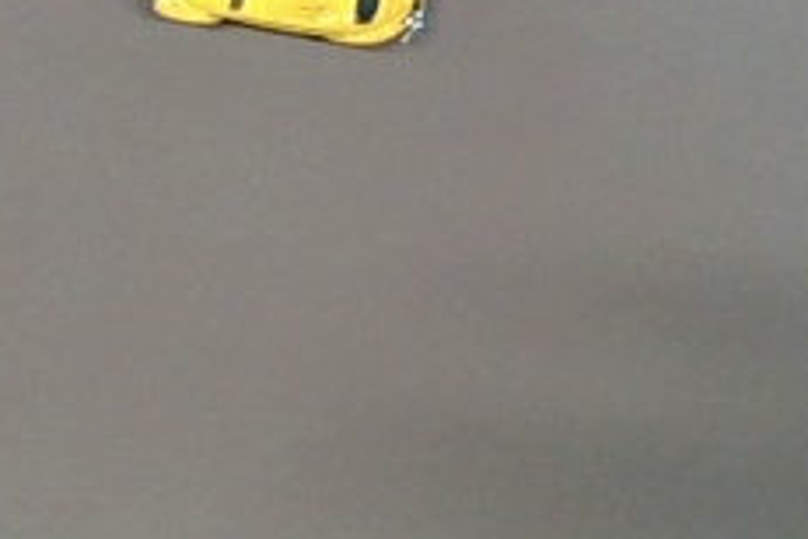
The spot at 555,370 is 0 mm above the table.
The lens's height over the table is 553 mm.
